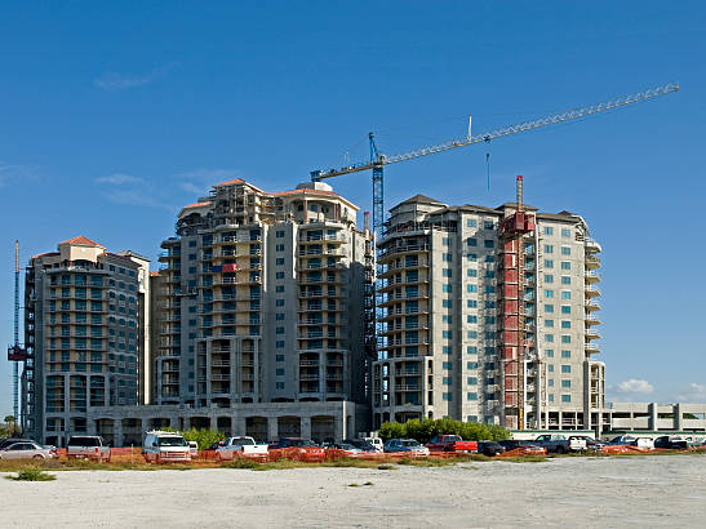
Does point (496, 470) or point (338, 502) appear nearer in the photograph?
point (338, 502)

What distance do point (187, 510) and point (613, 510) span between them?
641 inches

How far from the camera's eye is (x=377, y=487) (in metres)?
47.5

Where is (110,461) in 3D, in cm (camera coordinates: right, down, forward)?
(-1713, 1390, 6728)

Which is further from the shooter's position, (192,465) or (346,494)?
(192,465)

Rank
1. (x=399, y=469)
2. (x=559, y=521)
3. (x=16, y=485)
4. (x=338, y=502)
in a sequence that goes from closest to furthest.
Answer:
(x=559, y=521) < (x=338, y=502) < (x=16, y=485) < (x=399, y=469)

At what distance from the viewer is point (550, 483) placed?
171ft

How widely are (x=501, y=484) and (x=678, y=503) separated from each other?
12709mm

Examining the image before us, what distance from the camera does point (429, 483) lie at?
168 feet

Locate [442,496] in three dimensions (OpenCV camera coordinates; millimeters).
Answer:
(3973, 10348, 42740)

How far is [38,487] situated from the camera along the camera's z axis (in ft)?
151

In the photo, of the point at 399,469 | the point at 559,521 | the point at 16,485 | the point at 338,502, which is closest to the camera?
the point at 559,521

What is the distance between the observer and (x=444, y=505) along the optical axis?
38455 millimetres

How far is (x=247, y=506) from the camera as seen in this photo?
37.7 m

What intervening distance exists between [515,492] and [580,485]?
245 inches

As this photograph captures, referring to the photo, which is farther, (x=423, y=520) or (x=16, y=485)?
(x=16, y=485)

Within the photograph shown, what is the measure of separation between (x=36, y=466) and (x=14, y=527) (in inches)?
1231

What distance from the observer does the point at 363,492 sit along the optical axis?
145ft

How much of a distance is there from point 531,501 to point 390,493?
669 centimetres

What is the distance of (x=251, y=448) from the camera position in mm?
74152

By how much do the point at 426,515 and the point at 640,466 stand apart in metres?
41.4

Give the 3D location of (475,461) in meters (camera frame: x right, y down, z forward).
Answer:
(10.13, 16.27, 79.13)

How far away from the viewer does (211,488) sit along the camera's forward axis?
46.3m
